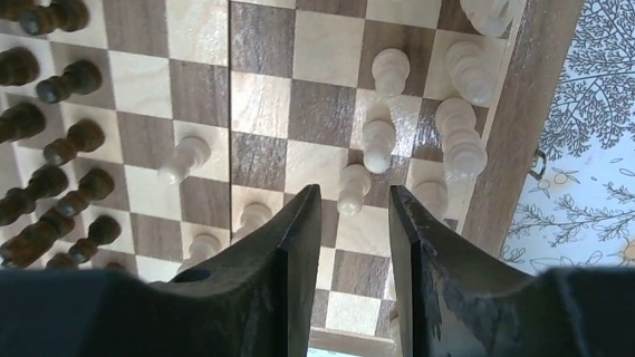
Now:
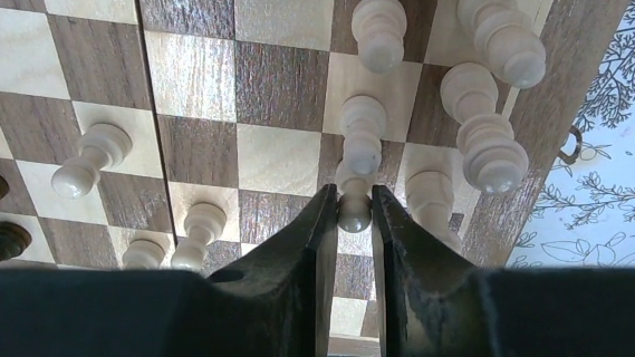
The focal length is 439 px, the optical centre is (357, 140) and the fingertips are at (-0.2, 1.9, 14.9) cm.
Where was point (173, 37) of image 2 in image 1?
[250, 76]
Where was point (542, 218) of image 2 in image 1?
[529, 235]
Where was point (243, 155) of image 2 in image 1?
[290, 165]
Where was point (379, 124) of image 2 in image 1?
[391, 141]
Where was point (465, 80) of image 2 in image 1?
[451, 108]
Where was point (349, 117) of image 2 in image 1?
[369, 135]
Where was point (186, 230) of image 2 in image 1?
[241, 226]
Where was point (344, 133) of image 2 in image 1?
[364, 147]
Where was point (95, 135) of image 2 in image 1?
[187, 145]
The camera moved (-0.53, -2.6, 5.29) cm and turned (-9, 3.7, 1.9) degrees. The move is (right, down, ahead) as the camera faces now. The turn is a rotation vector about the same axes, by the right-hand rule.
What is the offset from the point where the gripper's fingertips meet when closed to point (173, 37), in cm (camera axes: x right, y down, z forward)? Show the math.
Same point in image 1: (250, 76)
Lens distortion: small
With the camera's turn undone = (250, 76) rotated by (9, -3.7, -1.9) degrees = (212, 6)
Shift in x = 212 - 173 = 39 px
Pixels from centre = 212 - 357 = -145 px
Depth = (focal length * move right - pixels from centre * move ahead) / shift = (439 * (-0.53) - (-145) * 5.29) / 39 = (-232.67 - (-767.05)) / 39 = 534.38 / 39 = 13.7 cm
Right of the camera = (x - centre x) * depth / focal length = (173 - 357) * 13.7 / 439 = -5.7 cm
Down from the camera = (y - centre y) * depth / focal length = (37 - 140) * 13.7 / 439 = -3.2 cm
From the fingertips = (right, down, depth) - fingertips = (-5.7, -3.2, 13.7) - (-0.2, 1.9, 14.9) = (-5.5, -5.1, -1.2) cm
Is that point where the fingertips would close? no
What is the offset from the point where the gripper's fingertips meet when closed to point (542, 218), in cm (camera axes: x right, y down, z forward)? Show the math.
Same point in image 1: (529, 235)
Lens distortion: small
With the camera's turn undone = (529, 235) rotated by (9, -3.7, -1.9) degrees = (496, 158)
Shift in y = 158 - 218 = -60 px
Pixels from centre = 158 - 140 = 18 px
Depth = (focal length * move down - pixels from centre * move ahead) / shift = (439 * (-2.6) - 18 * 5.29) / (-60) = (-1141.4 - 95.22) / (-60) = -1236.62 / (-60) = 20.6 cm
Right of the camera = (x - centre x) * depth / focal length = (542 - 357) * 20.6 / 439 = 8.7 cm
Down from the camera = (y - centre y) * depth / focal length = (218 - 140) * 20.6 / 439 = 3.7 cm
From the fingertips = (right, down, depth) - fingertips = (8.7, 3.7, 20.6) - (-0.2, 1.9, 14.9) = (8.9, 1.8, 5.7) cm
Is that point where the fingertips would close? no
